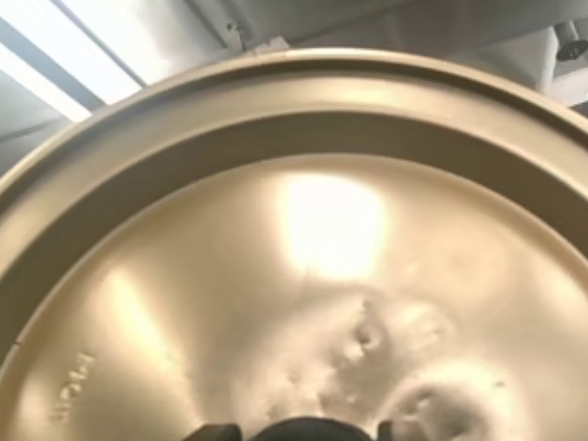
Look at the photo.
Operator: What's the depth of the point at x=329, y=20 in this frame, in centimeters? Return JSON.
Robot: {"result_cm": 239.8}
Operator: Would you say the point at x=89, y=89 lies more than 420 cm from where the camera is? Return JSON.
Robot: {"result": false}
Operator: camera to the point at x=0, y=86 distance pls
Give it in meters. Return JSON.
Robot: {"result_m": 2.424}
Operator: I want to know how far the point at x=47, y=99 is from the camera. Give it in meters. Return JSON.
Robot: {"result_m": 2.139}
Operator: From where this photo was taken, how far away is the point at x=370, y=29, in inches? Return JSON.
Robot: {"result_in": 97.6}
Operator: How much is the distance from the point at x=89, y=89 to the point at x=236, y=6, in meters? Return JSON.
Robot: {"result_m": 0.485}
